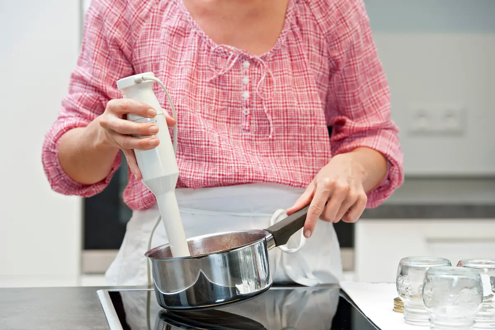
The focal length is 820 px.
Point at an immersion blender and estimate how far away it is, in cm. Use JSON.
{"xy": [158, 158], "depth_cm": 128.3}
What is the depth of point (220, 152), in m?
1.590
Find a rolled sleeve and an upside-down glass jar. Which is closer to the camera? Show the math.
Rolled sleeve: at (56, 168), depth ≈ 163.7 cm
Upside-down glass jar: at (415, 286), depth ≈ 121.1 cm
Compare the depths: 121.1 < 163.7
Closer to the camera: upside-down glass jar
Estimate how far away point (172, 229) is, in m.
1.323
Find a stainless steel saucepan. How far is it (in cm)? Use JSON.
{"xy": [219, 267], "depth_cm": 121.7}
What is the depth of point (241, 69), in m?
1.653
